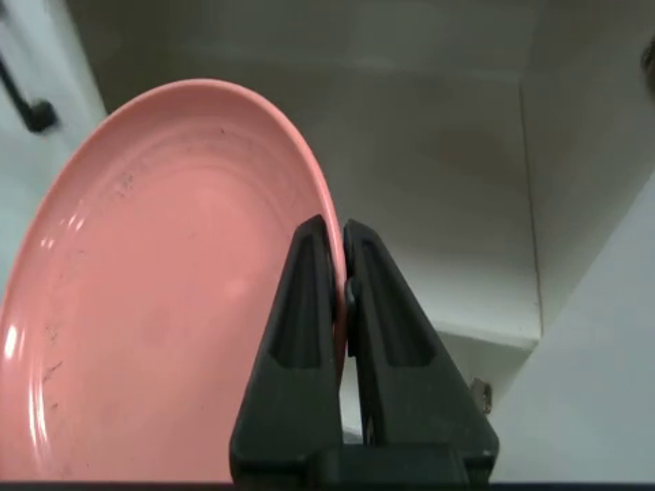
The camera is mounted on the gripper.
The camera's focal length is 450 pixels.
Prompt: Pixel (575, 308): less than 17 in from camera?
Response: yes

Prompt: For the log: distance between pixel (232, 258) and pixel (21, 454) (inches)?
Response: 4.2 in

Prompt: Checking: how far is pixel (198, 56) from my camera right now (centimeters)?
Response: I'd estimate 69.1 cm.

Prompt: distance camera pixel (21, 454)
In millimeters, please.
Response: 154 mm from the camera.

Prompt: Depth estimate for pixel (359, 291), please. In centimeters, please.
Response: It's about 9.2 cm away.

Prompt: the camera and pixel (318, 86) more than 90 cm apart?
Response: no

